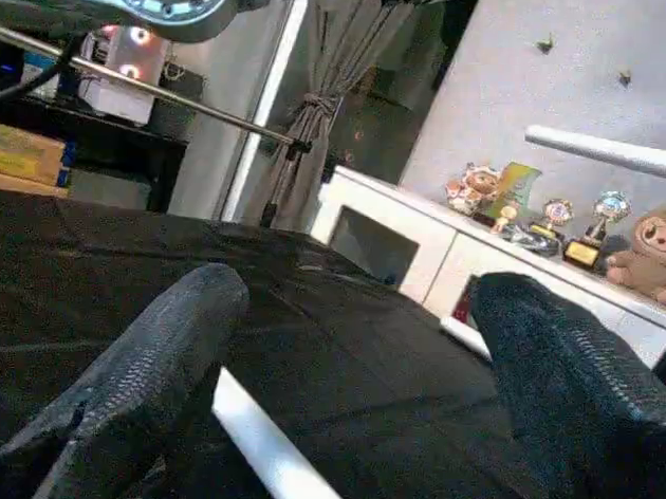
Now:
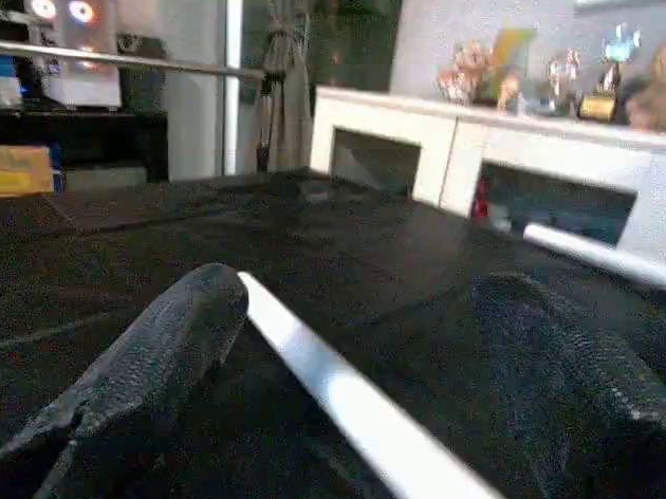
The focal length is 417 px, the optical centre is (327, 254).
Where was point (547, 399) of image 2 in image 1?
on the gripper
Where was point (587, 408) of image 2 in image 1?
on the gripper
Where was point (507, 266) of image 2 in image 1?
[475, 385]
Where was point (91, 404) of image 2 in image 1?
on the gripper
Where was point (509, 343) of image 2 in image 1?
on the gripper
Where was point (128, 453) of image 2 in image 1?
on the gripper
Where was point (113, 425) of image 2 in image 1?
on the gripper
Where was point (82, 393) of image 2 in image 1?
on the gripper
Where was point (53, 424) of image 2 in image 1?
on the gripper
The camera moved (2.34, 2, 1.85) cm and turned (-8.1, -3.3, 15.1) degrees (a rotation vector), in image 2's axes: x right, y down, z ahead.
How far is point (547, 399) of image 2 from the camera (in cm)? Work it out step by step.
Match in image 1: it moves with the camera, so can't triangulate
Depth ≈ 7.3 cm
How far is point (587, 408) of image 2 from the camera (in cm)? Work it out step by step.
Match in image 1: it moves with the camera, so can't triangulate
Depth ≈ 6.5 cm
